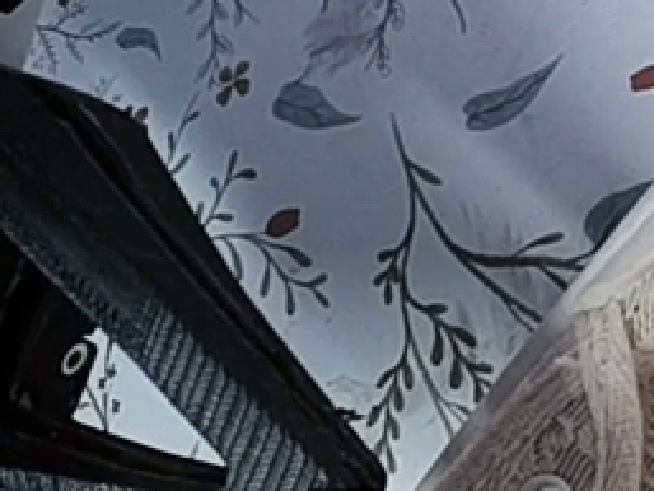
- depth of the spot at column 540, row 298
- 17.7 cm
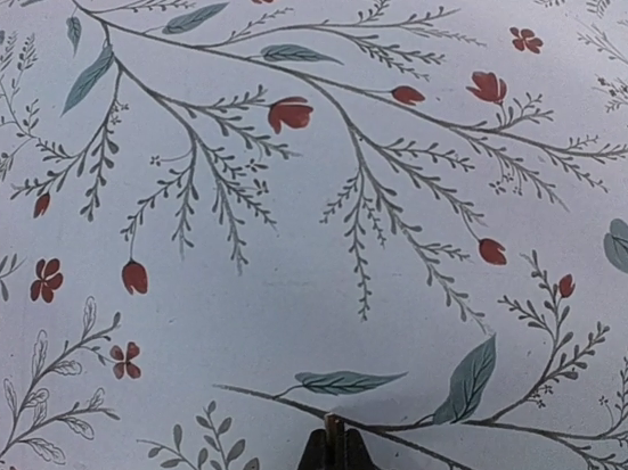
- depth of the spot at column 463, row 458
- 9.0 cm
